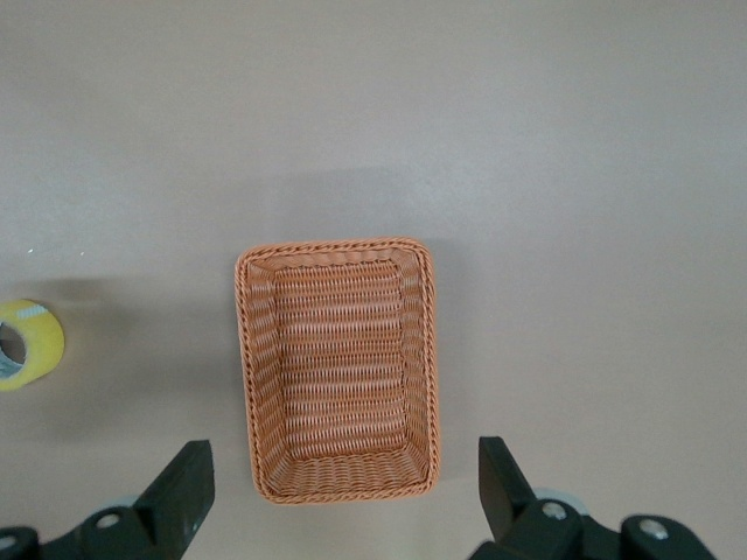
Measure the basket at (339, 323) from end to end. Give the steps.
True size ≈ 33.7 cm
Edges: (332, 242), (348, 499)
Apparent size = √((348 - 332)² + (499 - 242)²) = 257 px
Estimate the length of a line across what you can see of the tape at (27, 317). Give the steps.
True size ≈ 10.4 cm
Edges: (32, 301), (32, 380)
Apparent size = 380 - 301 = 79 px
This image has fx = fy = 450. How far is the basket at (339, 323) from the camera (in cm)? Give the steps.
Distance = focal length · true size / apparent size = 450 · 33.7 / 257 = 59.0 cm
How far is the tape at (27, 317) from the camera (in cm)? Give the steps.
Distance = focal length · true size / apparent size = 450 · 10.4 / 79 = 59.2 cm
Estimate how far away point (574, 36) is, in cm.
57.7
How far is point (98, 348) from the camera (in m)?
0.620
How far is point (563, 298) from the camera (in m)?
0.617
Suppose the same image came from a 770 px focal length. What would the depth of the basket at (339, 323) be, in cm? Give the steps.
Distance = focal length · true size / apparent size = 770 · 33.7 / 257 = 101.0 cm
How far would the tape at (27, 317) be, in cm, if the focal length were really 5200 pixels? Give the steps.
Distance = focal length · true size / apparent size = 5200 · 10.4 / 79 = 684.6 cm
